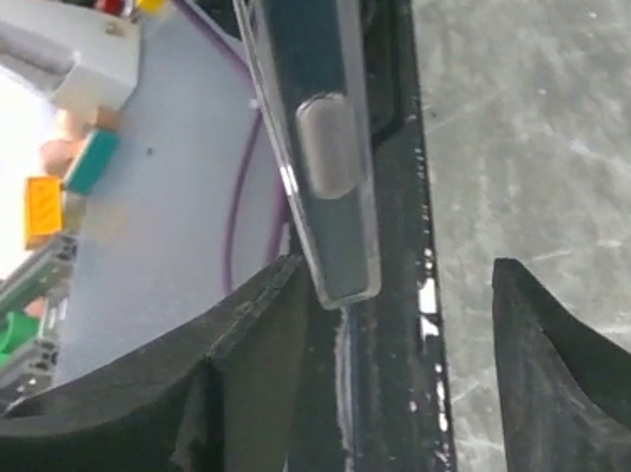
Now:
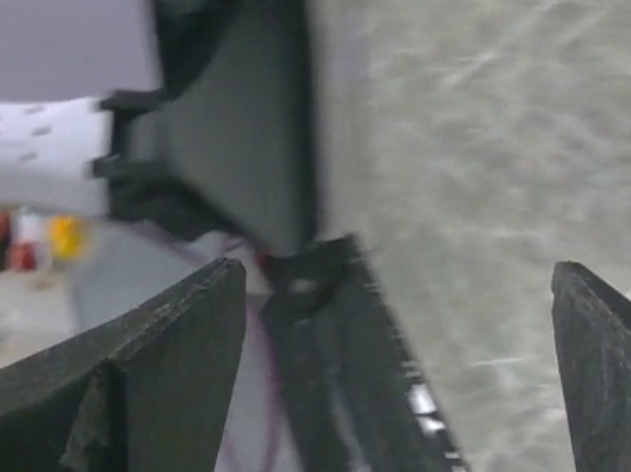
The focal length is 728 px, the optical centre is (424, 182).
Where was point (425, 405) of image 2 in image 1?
[428, 304]
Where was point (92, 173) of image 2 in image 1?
out of view
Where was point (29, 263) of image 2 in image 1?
[112, 5]
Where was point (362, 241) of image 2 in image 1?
[424, 98]
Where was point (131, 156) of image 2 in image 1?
out of view
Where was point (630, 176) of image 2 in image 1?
out of view
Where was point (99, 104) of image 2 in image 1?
out of view
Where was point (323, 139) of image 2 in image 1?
moved
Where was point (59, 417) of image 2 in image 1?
on the gripper
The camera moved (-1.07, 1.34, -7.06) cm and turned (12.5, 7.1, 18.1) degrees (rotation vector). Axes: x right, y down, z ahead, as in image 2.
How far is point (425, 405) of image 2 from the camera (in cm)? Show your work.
Same point in image 1: (428, 304)
Lens distortion: small
Without the rotation = (428, 304) rotated by (-12.5, -7.1, -18.1) degrees = (403, 481)
Shift in y = 481 - 405 = 76 px
Pixels from centre = 481 - 182 = 299 px
Depth = (focal length * move down - pixels from centre * move ahead) / shift = (728 * 1.34 - 299 * (-7.06)) / 76 = (975.52 - (-2110.94)) / 76 = 3086.46 / 76 = 40.6 cm
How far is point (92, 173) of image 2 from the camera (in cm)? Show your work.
Same point in image 1: out of view, so can't triangulate
Depth ≈ 44.3 cm
